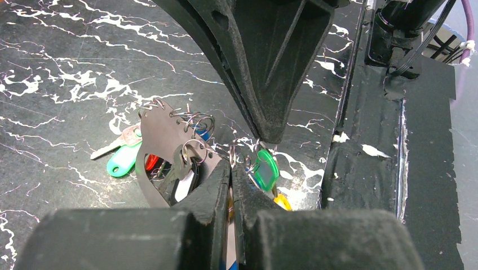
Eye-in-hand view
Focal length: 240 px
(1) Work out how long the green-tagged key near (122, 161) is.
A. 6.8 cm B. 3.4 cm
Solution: B
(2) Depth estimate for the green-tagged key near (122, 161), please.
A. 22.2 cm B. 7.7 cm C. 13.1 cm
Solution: A
